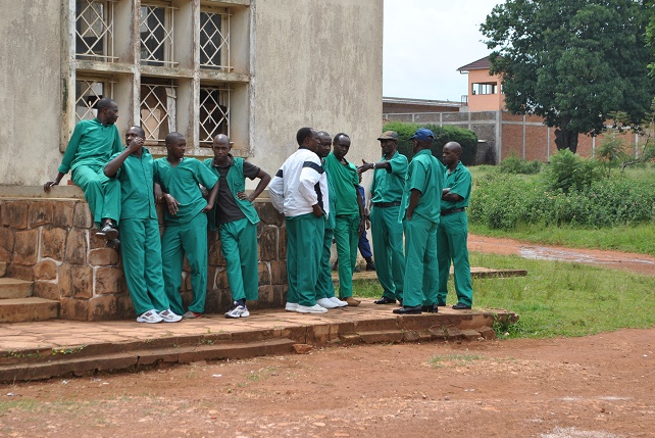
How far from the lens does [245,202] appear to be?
371 inches

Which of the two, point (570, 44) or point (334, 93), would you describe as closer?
point (334, 93)

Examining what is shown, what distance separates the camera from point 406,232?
9.63 meters

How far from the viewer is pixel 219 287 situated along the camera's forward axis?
378 inches

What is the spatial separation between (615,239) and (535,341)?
11.4 m

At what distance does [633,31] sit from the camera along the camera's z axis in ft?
132

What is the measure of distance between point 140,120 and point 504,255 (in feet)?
27.3

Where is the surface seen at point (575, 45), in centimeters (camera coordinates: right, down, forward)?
(1004, -701, 4026)

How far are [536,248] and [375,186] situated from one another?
10.2 m

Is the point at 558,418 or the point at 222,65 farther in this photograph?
the point at 222,65

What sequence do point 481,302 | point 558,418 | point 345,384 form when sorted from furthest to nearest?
point 481,302 > point 345,384 > point 558,418

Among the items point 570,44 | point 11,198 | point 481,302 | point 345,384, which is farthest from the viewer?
point 570,44

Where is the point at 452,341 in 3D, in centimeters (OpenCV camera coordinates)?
(119, 116, 947)

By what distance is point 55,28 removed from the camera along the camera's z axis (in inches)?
429

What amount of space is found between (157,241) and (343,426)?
354 centimetres

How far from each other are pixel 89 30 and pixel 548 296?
6287 millimetres

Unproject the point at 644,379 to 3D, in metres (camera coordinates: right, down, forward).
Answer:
(2.44, 1.23, 7.68)

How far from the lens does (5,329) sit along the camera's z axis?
811 centimetres

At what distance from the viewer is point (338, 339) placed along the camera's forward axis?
8877mm

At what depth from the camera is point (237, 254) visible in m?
9.26

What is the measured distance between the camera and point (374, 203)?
10589mm

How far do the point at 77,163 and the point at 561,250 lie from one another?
42.0 ft

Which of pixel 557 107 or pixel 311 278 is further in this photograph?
pixel 557 107
